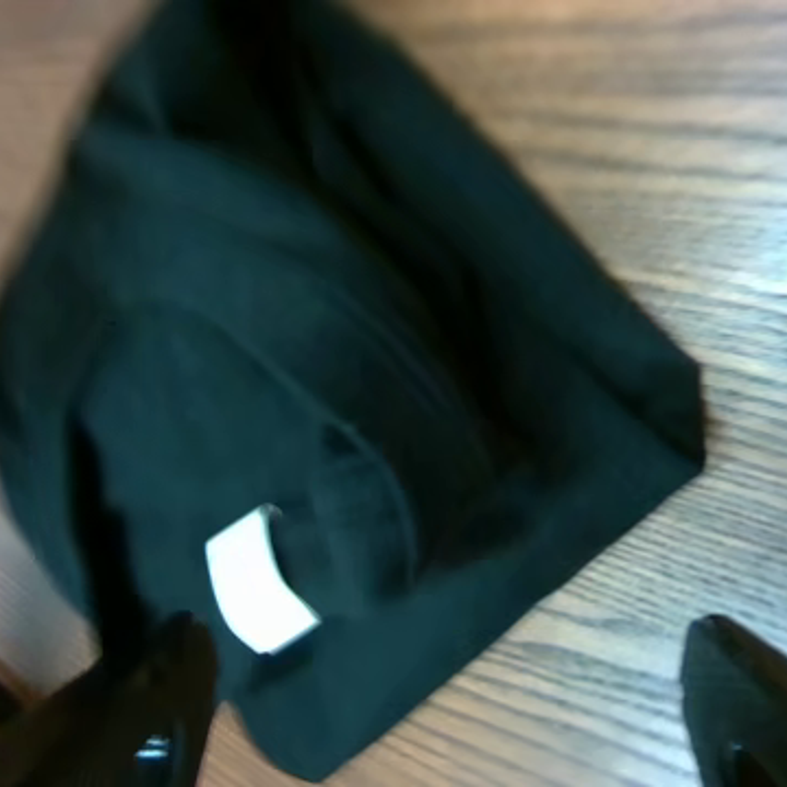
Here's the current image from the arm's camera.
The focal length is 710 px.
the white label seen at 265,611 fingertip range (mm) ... 105
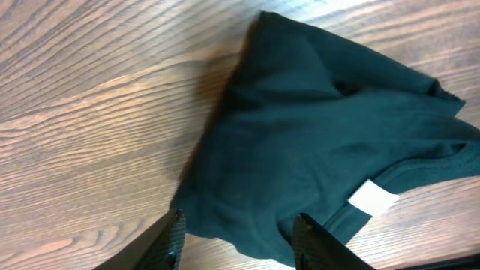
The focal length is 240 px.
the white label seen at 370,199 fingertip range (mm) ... 182
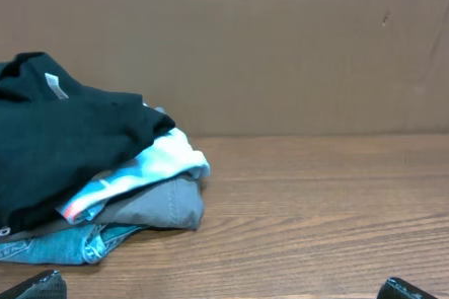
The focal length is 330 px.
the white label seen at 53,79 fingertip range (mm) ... 344
